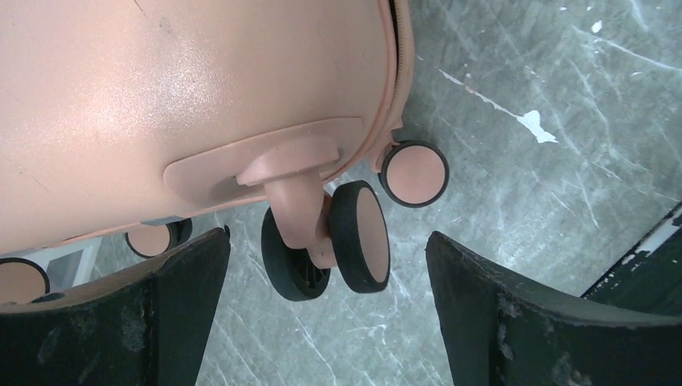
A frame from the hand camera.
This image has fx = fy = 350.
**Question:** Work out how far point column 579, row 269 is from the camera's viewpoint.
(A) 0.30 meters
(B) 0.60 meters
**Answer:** (A)

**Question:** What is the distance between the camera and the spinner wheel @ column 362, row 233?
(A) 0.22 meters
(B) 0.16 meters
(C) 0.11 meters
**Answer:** (B)

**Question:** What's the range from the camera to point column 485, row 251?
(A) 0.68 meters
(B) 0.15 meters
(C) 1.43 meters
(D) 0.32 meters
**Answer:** (D)

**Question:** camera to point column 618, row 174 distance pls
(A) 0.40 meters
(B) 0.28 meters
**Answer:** (B)

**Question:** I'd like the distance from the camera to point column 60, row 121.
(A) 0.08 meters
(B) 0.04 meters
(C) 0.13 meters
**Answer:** (C)

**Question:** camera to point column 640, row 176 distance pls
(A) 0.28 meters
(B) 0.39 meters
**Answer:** (A)

